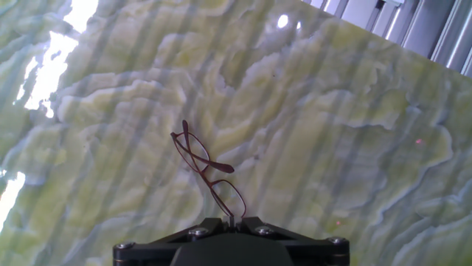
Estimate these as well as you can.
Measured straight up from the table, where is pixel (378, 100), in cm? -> 0.0
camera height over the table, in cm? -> 39.1
